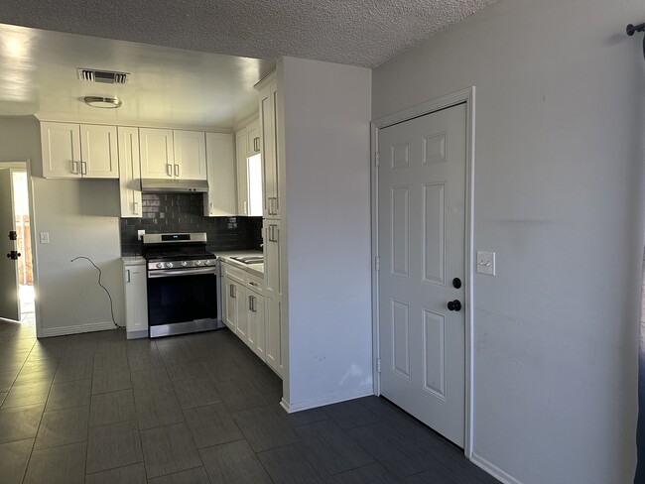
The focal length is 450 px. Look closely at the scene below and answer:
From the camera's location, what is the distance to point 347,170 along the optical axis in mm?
3150

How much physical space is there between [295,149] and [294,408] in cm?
176

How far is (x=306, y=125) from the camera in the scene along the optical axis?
3.02 metres

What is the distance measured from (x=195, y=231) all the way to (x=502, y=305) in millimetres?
4285

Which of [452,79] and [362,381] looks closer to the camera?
[452,79]

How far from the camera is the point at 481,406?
2.38 metres

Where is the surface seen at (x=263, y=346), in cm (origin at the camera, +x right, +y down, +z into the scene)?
(-51, 90, 386)

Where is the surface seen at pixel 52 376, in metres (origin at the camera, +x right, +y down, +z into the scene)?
(-2.30, 1.14, 3.84)

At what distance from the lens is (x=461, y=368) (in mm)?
2514

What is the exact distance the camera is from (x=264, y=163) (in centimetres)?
346

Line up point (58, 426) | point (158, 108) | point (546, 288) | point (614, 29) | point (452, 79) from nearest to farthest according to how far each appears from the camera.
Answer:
1. point (614, 29)
2. point (546, 288)
3. point (452, 79)
4. point (58, 426)
5. point (158, 108)

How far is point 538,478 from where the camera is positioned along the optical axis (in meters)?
2.07

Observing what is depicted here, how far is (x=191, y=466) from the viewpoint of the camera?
246cm

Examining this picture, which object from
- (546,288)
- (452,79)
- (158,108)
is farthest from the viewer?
(158,108)

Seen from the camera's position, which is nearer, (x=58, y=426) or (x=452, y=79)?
(x=452, y=79)

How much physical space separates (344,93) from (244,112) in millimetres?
1774

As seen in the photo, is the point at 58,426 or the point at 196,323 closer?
the point at 58,426

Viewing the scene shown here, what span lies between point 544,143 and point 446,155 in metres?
0.63

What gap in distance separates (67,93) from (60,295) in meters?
2.38

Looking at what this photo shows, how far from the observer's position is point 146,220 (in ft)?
17.9

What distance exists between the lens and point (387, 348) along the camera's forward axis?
3.17m

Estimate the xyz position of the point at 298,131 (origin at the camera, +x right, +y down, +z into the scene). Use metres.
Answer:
(-0.16, -0.74, 3.00)

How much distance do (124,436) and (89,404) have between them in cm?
66
